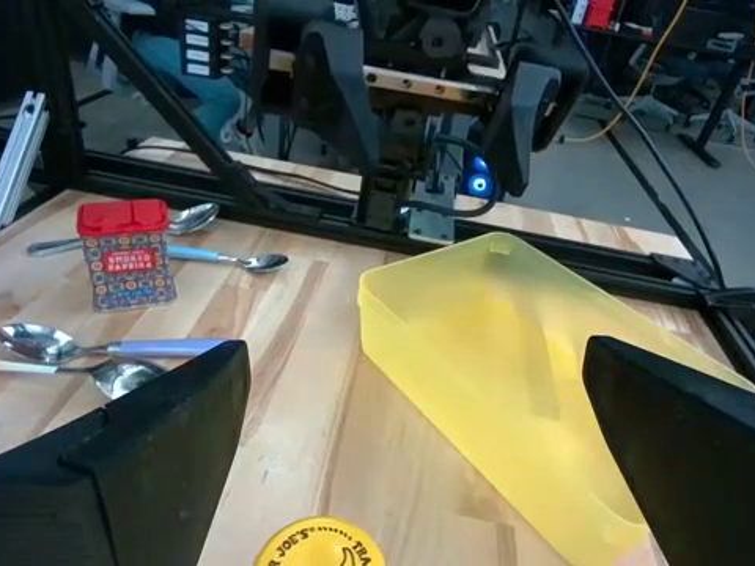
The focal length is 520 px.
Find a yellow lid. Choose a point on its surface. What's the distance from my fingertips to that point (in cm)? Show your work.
Where the fingertips would meet: at (431, 367), depth: about 10.9 cm
Yellow lid: at (318, 541), depth: about 18.7 cm
Ahead = object depth - fingertip depth = 18.7 - 10.9 = 7.8 cm
Right of the fingertips: about -3.4 cm
Down from the fingertips: about 7.7 cm
Total distance = sqrt(ahead^2 + right^2 + down^2) = sqrt(7.8^2 + (-3.4)^2 + 7.7^2) = 11.5 cm
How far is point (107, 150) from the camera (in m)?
0.66
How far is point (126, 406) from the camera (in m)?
0.07
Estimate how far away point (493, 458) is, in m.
0.33
